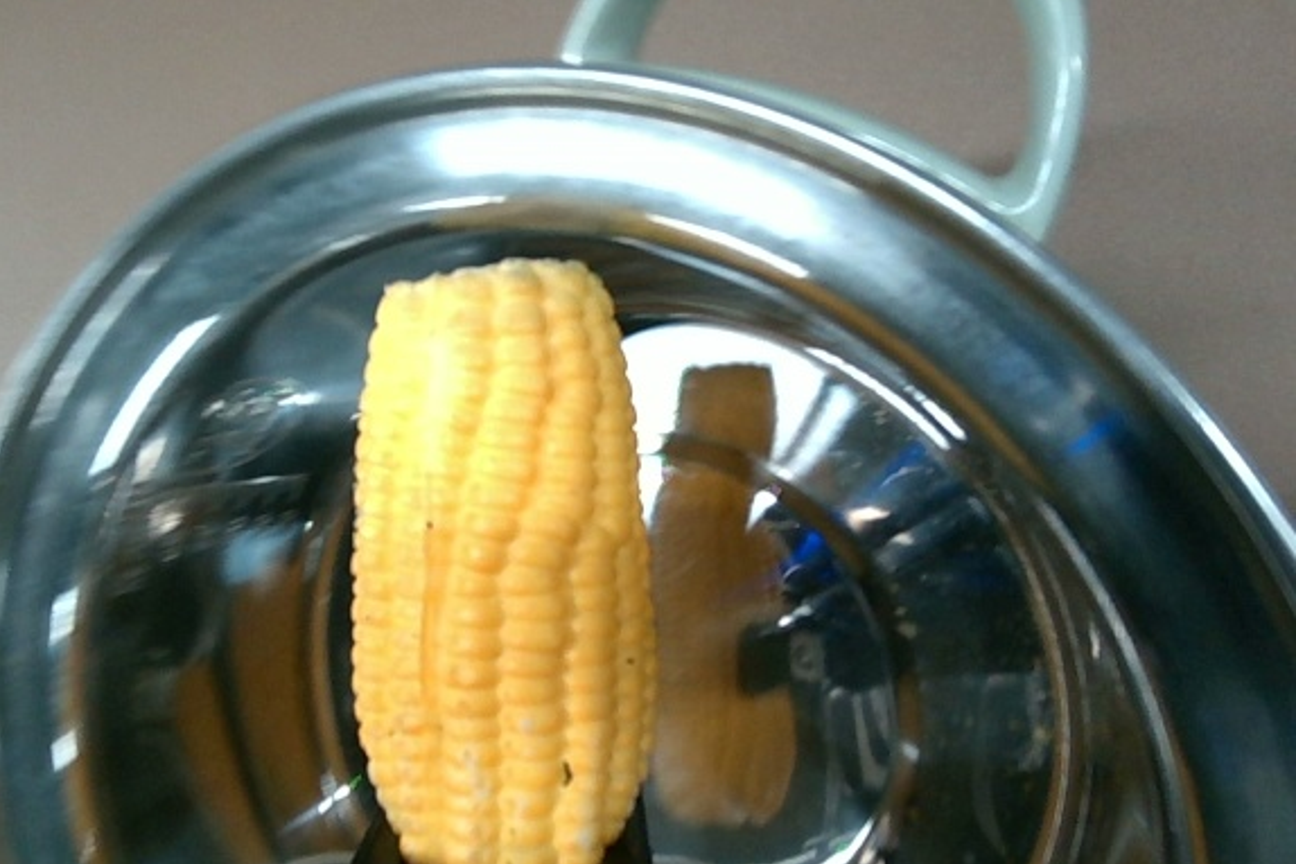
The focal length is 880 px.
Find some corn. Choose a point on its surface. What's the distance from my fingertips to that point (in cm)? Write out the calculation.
Where the fingertips would meet: at (521, 824), depth ≈ 16.4 cm
Corn: at (500, 547), depth ≈ 11.8 cm
Ahead = object depth − fingertip depth = 11.8 − 16.4 = -4.6 cm
Right of the fingertips ≈ 0.0 cm
Down from the fingertips ≈ -5.4 cm
Total distance = √(ahead² + right² + down²) = √((-4.6)² + 0.0² + (-5.4)²) = 7.1 cm
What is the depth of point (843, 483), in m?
0.198
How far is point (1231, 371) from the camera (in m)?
0.202
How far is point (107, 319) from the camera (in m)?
0.157
